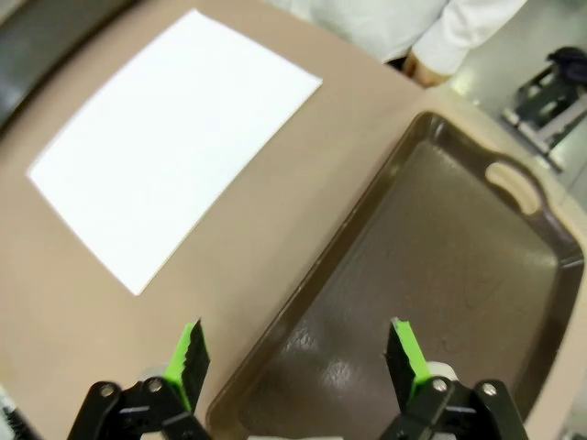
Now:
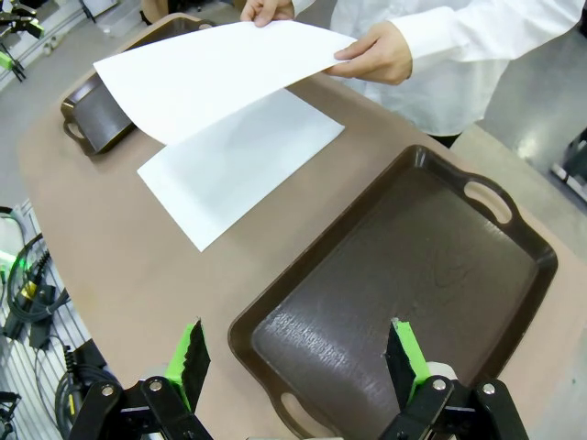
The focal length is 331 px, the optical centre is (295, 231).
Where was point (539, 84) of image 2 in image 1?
hidden
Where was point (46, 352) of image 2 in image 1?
out of view
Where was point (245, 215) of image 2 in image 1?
[191, 231]
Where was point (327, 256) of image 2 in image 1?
[325, 285]
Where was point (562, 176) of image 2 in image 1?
[514, 121]
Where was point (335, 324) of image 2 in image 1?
[347, 379]
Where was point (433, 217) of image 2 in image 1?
[454, 213]
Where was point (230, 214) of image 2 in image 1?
[169, 231]
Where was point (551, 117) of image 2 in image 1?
[500, 61]
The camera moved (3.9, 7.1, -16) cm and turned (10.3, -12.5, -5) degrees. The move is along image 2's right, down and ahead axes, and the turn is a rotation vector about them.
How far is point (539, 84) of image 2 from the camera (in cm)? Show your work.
Match in image 1: hidden, so can't triangulate
Depth by eye: about 172.3 cm
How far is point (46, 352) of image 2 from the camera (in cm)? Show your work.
Match in image 1: out of view, so can't triangulate
Depth by eye: about 54.3 cm
